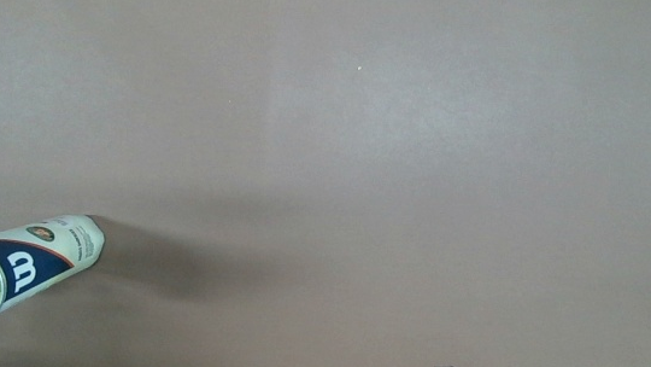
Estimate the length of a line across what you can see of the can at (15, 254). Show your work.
Physical size ≈ 7.0 cm
Edges: (9, 230), (26, 298)
Apparent size = sqrt((26 - 9)^2 + (298 - 230)^2) = 70 px
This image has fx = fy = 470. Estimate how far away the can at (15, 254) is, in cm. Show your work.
Depth = focal length * physical size / apparent size = 470 * 7.0 / 70 = 47.0 cm
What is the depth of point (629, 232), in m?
0.613
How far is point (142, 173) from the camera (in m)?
0.603
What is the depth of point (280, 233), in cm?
61.2
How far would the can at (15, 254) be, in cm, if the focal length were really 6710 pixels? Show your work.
Depth = focal length * physical size / apparent size = 6710 * 7.0 / 70 = 671.0 cm
